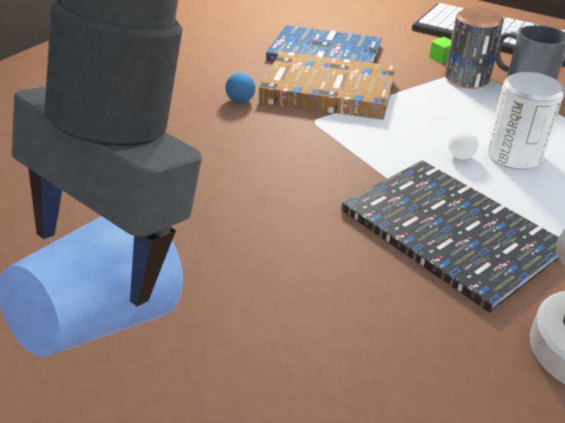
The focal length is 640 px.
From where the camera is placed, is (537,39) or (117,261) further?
(537,39)

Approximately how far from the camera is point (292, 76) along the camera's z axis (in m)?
1.008

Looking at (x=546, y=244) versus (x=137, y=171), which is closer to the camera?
(x=137, y=171)

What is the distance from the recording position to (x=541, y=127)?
818 millimetres

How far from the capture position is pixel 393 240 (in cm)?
73.1

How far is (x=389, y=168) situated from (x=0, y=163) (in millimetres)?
518

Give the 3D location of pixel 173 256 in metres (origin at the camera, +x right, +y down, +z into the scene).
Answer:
(-0.079, 0.032, 0.464)

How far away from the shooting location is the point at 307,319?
64.7 cm

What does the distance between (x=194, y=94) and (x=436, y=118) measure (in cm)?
37.6

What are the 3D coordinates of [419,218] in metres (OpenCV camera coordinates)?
(0.162, 0.008, 0.758)

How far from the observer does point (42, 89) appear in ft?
1.382

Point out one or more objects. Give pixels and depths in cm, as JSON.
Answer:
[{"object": "book", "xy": [455, 233], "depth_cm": 73.7}, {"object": "cup", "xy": [82, 290], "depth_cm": 41.3}, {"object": "ball", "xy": [240, 87], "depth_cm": 96.0}]

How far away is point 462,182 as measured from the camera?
2.674ft

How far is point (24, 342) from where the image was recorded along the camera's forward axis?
1.417ft

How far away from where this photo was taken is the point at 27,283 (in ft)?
1.344

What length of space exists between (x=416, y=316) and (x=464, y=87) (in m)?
0.520

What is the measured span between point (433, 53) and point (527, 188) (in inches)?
15.22

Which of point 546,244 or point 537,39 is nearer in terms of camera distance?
point 546,244
